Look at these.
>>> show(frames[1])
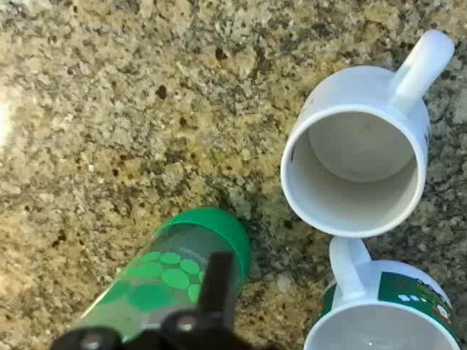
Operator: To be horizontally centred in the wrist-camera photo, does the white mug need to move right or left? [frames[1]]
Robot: Left.
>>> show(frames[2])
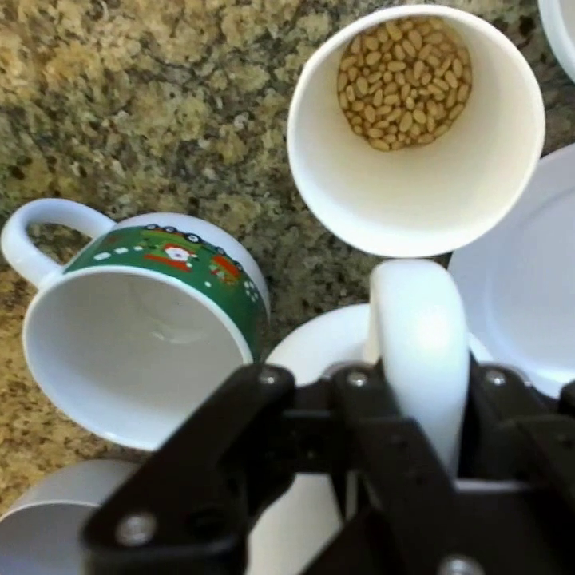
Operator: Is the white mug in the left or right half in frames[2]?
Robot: Left.
